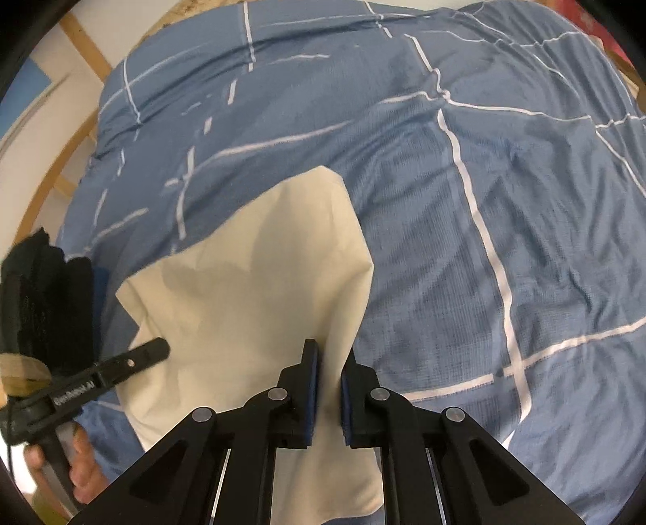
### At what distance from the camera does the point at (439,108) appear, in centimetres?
21.1

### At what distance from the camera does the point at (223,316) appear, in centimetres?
15.2

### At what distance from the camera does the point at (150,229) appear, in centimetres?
25.4

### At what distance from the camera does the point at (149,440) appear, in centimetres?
13.1

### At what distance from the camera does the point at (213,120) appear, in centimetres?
27.5

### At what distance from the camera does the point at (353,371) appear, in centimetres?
9.0

